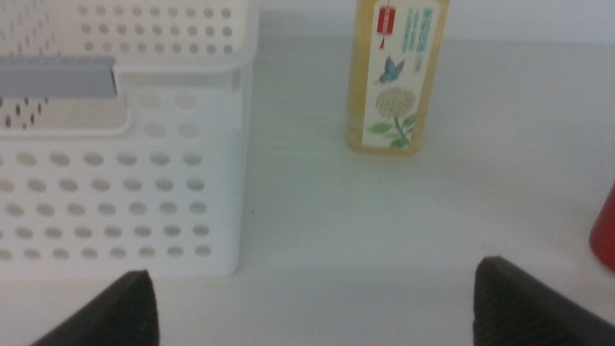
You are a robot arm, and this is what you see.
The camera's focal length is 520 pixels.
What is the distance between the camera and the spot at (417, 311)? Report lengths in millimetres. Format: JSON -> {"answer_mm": 291}
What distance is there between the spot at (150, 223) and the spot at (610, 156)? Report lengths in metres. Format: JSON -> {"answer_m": 0.361}
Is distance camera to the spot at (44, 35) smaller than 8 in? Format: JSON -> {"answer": false}
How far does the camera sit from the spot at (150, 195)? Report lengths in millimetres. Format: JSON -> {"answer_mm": 263}
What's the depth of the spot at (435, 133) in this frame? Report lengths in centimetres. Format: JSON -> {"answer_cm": 45.4}
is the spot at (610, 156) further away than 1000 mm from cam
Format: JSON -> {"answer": false}
